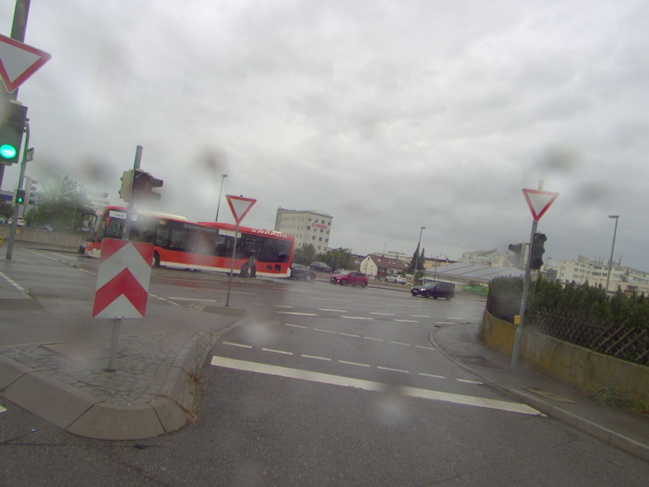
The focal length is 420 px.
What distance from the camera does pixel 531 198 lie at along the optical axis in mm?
9680

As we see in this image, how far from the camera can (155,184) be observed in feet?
27.6

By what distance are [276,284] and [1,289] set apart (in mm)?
17571

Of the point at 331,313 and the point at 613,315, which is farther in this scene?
the point at 331,313

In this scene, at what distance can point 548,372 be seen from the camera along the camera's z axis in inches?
352

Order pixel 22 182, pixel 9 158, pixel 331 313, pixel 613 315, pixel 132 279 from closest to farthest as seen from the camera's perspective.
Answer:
pixel 132 279 < pixel 9 158 < pixel 613 315 < pixel 331 313 < pixel 22 182

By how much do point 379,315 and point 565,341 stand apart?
958cm

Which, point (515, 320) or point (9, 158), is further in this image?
point (515, 320)

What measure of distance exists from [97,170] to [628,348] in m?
8.30

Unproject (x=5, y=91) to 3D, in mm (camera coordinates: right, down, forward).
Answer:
(-4418, -2021, 6008)

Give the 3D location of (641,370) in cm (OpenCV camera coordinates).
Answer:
(525, 203, 667)

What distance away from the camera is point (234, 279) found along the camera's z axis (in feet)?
77.1

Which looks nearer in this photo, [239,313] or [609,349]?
[609,349]

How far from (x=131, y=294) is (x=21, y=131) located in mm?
3756

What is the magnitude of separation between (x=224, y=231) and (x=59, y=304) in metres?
17.0

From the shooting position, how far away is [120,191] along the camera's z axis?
27.4 ft

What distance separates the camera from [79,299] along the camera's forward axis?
383 inches

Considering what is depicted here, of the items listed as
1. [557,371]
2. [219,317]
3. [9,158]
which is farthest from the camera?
[219,317]

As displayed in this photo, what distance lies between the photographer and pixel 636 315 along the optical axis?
697 centimetres

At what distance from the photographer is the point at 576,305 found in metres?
8.78

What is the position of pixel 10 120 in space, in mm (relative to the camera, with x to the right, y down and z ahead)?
(-4477, -1682, 6174)

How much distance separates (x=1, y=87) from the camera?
6.21 metres

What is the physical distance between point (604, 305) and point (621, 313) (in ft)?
2.54
